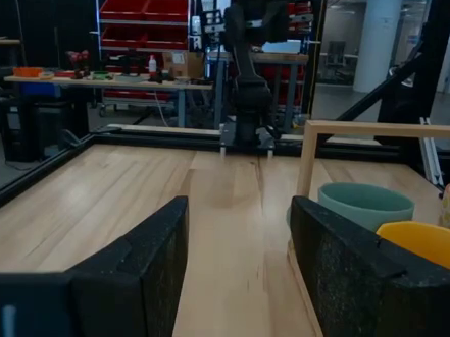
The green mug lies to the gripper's right.
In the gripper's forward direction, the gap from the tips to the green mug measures 15.6 centimetres.
